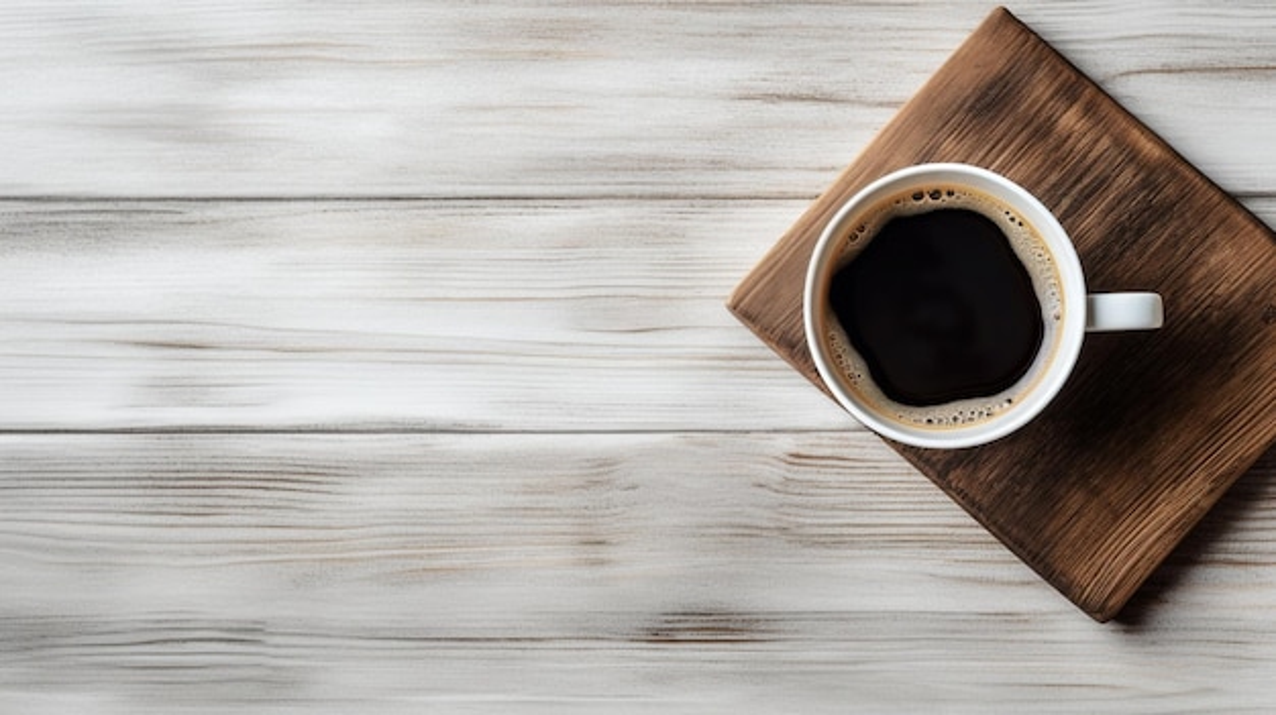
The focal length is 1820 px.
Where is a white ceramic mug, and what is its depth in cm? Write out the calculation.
Position in the image: (1048, 294)
Edges: (804, 310), (1158, 314)
Size in the image = √((1158 - 804)² + (314 - 310)²) = 354 px
True size ≈ 11.0 cm
Depth = focal length × true size / size in the image = 1820 × 11.0 / 354 = 56.6 cm
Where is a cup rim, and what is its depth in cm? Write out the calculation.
Position in the image: (1067, 298)
Edges: (838, 208), (1054, 396)
Size in the image = √((1054 - 838)² + (396 - 208)²) = 286 px
True size ≈ 8.8 cm
Depth = focal length × true size / size in the image = 1820 × 8.8 / 286 = 56.0 cm
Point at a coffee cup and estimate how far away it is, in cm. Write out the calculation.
Position in the image: (950, 306)
Edges: (804, 298), (1158, 318)
Size in the image = √((1158 - 804)² + (318 - 298)²) = 355 px
True size ≈ 11.3 cm
Depth = focal length × true size / size in the image = 1820 × 11.3 / 355 = 57.9 cm
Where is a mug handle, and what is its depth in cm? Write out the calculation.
Position in the image: (1124, 312)
Edges: (1087, 312), (1162, 310)
Size in the image = √((1162 - 1087)² + (312 - 310)²) = 75 px
True size ≈ 2.3 cm
Depth = focal length × true size / size in the image = 1820 × 2.3 / 75 = 55.8 cm
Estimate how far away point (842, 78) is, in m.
0.637
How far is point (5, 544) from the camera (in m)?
0.653
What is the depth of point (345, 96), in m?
0.644
